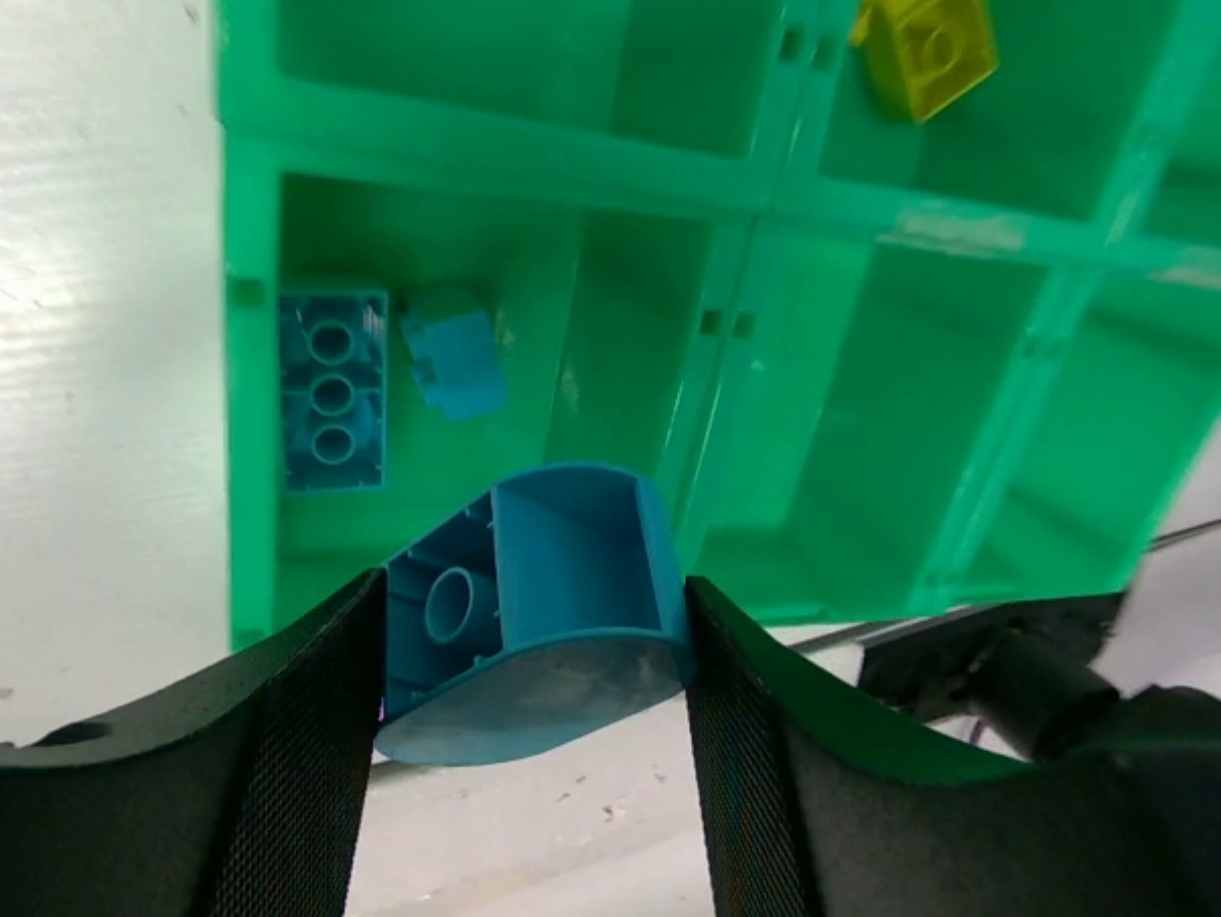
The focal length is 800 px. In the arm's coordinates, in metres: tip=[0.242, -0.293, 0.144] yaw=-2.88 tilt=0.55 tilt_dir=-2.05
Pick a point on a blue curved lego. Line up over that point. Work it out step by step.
Blue curved lego: pixel (443, 323)
Spot straight below the gripper: (537, 586)
Offset right in the image: about 0.009 m, after correcting for the viewing angle (in raw pixels, the point is left of the landing spot)
Offset up in the image: about 0.020 m
Image right, in the arm's axes = (cos(yaw), sin(yaw)) = (cos(-2.88), sin(-2.88)) = (-0.966, -0.259)
Image up, in the arm's axes = (-sin(yaw), cos(yaw)) = (0.259, -0.966)
Move = offset right * image right + offset up * image up = 0.009 * (-0.966, -0.259) + 0.020 * (0.259, -0.966) = (-0.004, -0.022) m
Target = tip + move = (0.242, -0.293) + (-0.004, -0.022) = (0.238, -0.315) m
Distance to move = sqrt((-0.004)^2 + (-0.022)^2) = 0.022 m
Lined up to begin with (within 0.02 m)? 0.022 >= 0.02, so no
